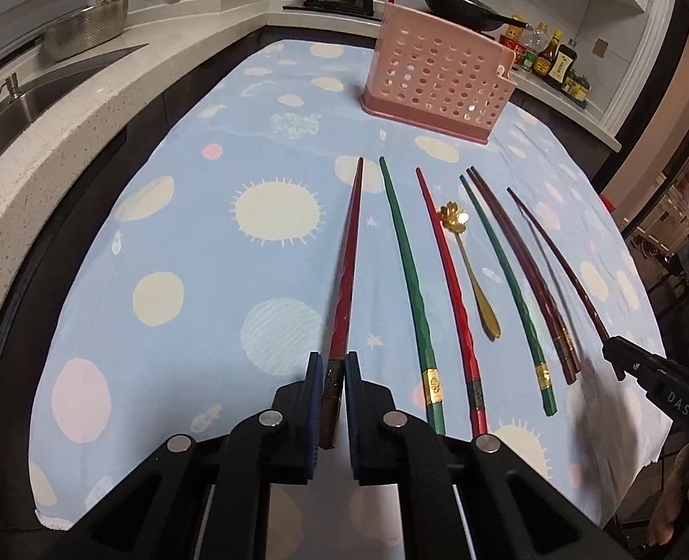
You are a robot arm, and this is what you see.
Input: Distance from camera to the point at (99, 161): does it exceed 10 centimeters?
Output: Yes.
Input: Work out whether the blue dotted tablecloth at (215, 238) or the point at (97, 368) is the more distant one.
Output: I think the blue dotted tablecloth at (215, 238).
Input: Give me the depth of the point at (139, 425).
Output: About 11.2 centimeters.
Input: how about the point at (479, 198), is it farther than 39 centimeters from the camera
Output: No.
